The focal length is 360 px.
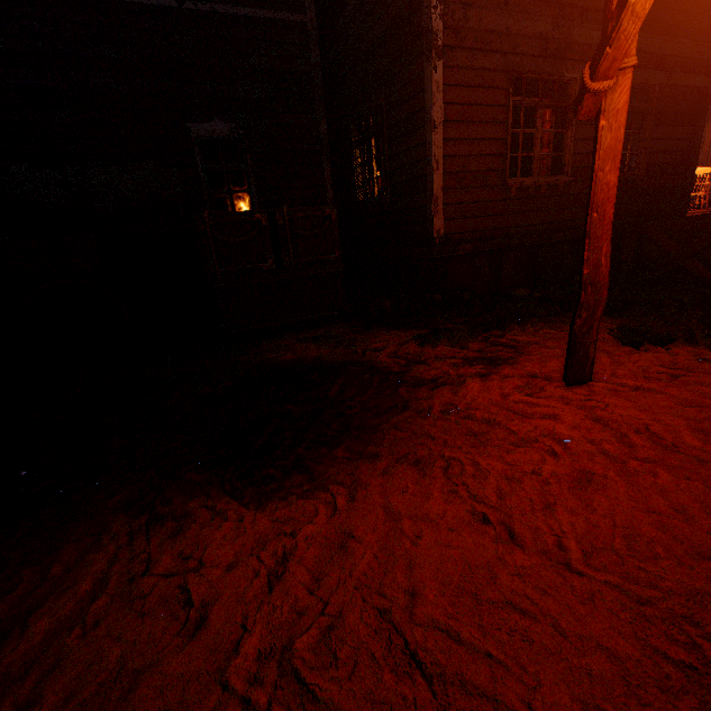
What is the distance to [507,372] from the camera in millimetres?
3407

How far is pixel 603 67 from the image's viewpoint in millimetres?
2207

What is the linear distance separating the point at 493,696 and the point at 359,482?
3.74ft

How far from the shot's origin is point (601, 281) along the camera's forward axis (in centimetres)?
272

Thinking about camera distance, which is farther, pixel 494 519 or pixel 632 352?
pixel 632 352

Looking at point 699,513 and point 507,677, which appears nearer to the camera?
point 507,677

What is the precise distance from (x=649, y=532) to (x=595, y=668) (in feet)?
2.47

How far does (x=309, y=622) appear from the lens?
140 cm

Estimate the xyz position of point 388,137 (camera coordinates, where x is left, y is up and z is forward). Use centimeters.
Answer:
(-55, 365, 604)

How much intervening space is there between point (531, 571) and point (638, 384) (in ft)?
7.33

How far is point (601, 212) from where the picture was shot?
2589 millimetres

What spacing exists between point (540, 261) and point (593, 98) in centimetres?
458

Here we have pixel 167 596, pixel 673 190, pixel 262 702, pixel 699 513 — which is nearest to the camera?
pixel 262 702

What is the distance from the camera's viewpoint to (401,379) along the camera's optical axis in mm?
3505

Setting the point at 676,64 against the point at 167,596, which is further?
the point at 676,64

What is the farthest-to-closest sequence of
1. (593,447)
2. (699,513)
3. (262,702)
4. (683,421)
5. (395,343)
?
(395,343) → (683,421) → (593,447) → (699,513) → (262,702)

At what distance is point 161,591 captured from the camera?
1.58 metres

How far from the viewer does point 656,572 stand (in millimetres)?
1447

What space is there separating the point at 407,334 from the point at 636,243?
5.17m

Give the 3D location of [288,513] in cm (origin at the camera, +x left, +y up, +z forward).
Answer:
(37, -86, 195)

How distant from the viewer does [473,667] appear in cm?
121

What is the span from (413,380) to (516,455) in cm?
135

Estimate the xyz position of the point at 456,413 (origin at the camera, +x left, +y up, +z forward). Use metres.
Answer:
(-0.79, -0.46, 2.80)
